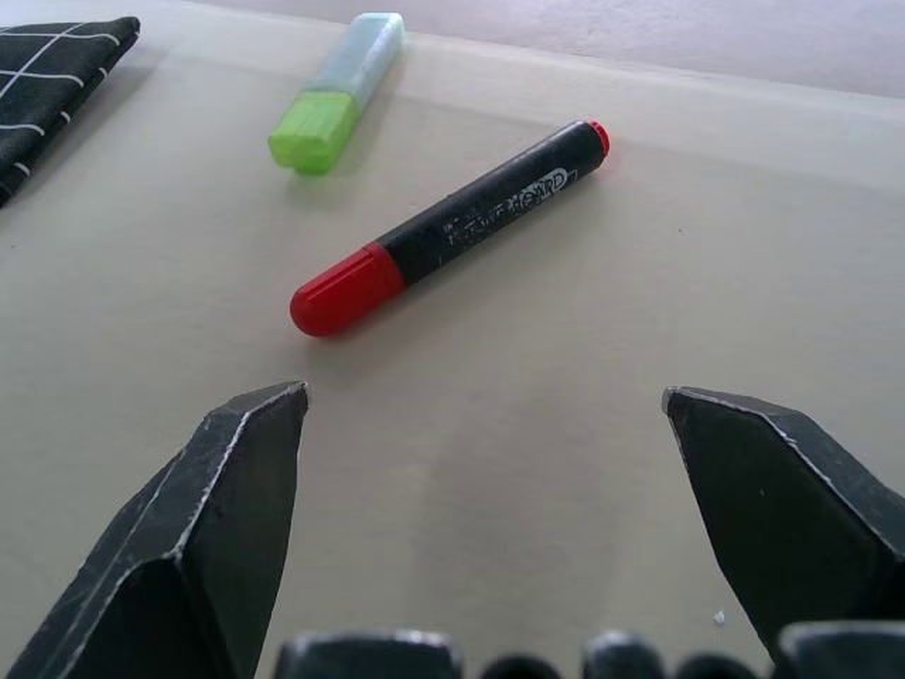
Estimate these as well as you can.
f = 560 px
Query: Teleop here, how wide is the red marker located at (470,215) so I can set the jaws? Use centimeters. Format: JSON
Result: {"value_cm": 1.6}
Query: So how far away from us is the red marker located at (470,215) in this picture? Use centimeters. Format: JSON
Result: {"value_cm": 17.3}
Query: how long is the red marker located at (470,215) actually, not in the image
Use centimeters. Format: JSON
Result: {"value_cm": 11.9}
